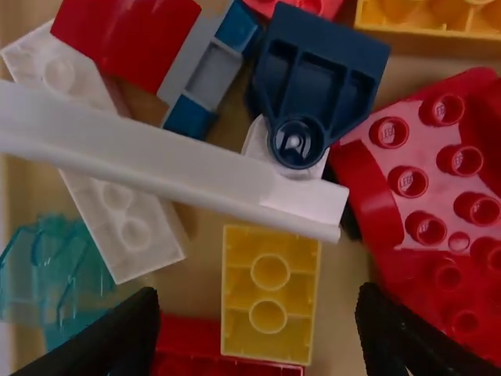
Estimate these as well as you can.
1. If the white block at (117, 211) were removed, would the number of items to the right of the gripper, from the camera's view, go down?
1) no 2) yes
1)
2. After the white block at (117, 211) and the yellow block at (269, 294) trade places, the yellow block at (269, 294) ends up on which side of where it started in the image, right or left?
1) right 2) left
2)
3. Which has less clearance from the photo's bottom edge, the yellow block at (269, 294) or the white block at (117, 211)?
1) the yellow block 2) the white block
1)
